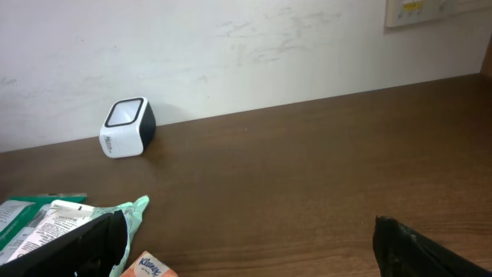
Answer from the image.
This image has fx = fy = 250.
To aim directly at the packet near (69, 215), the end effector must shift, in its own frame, down.
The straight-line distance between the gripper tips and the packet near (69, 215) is 35 cm.
